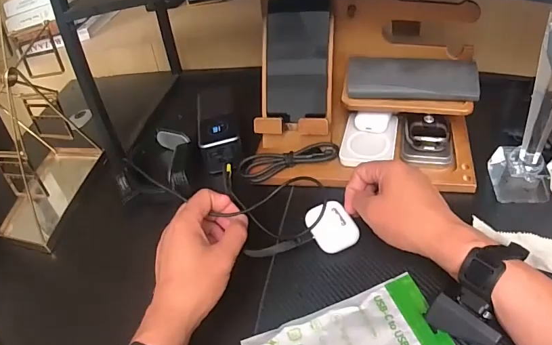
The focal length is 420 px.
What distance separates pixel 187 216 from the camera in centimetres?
39.5

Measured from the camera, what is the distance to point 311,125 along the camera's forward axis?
487 millimetres

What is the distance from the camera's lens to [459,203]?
1.464 feet

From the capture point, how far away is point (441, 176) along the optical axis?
1.491 ft

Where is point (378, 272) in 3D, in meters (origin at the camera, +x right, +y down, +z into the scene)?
(0.098, 0.098, 0.391)

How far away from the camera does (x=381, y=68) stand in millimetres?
474

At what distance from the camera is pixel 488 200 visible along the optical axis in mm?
434

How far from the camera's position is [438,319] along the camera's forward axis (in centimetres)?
32.5

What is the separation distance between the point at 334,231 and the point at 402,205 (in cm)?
8.6

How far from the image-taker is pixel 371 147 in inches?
19.00

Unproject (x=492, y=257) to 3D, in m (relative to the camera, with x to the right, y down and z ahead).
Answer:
(0.171, 0.067, 0.295)

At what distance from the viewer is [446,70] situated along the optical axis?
1.498 ft

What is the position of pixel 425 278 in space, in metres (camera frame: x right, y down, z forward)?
(0.142, 0.102, 0.372)
